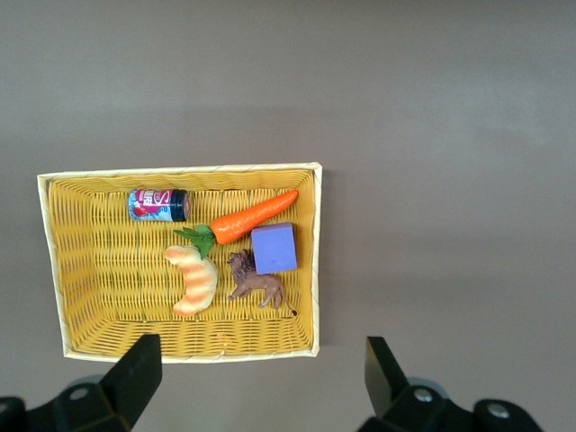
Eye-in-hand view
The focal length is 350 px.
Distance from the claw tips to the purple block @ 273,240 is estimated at 34 cm.
